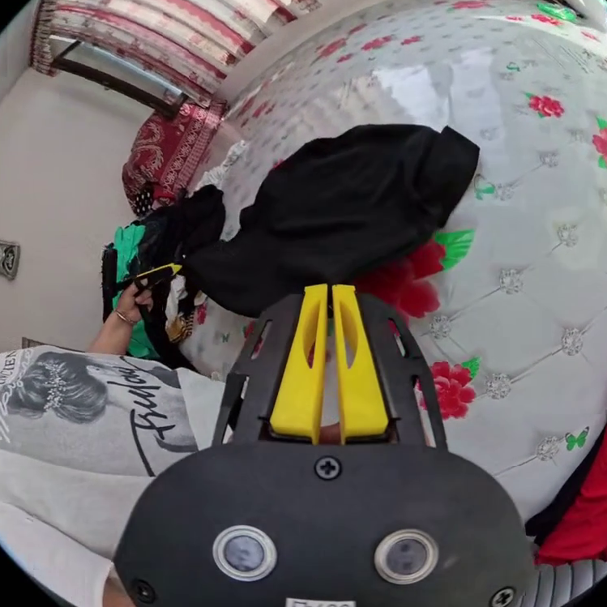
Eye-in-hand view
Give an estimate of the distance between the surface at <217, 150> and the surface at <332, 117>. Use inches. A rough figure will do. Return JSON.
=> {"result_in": 51}
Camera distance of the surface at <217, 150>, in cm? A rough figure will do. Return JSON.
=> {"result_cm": 147}
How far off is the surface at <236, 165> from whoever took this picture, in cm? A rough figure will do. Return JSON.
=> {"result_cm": 105}
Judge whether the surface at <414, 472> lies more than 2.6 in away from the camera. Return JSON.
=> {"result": false}
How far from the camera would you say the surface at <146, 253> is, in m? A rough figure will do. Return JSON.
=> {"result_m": 1.06}
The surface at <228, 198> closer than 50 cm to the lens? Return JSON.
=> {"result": false}
